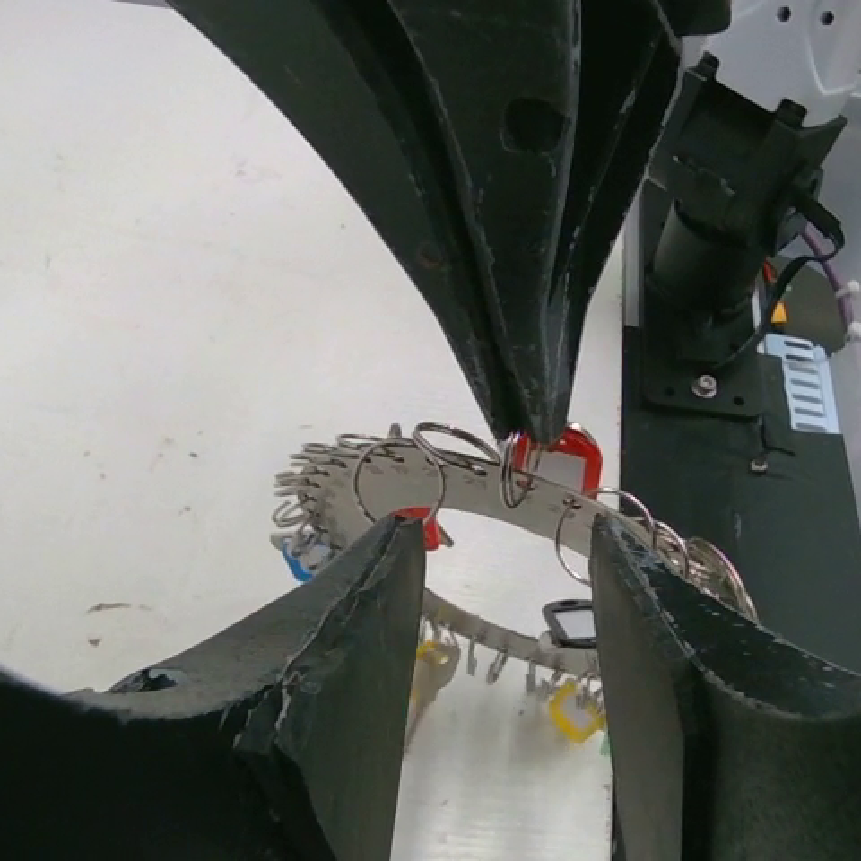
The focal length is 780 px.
Input: If you trim the photo inward from its left edge, which gets cut off first, the red-tagged key at x=573, y=449 or the black base strip at x=747, y=539?
Output: The red-tagged key
Input: If this photo were mirrored left-to-right, would the red-tagged key at x=573, y=449 then appear to the left of the black base strip at x=747, y=539?
Output: No
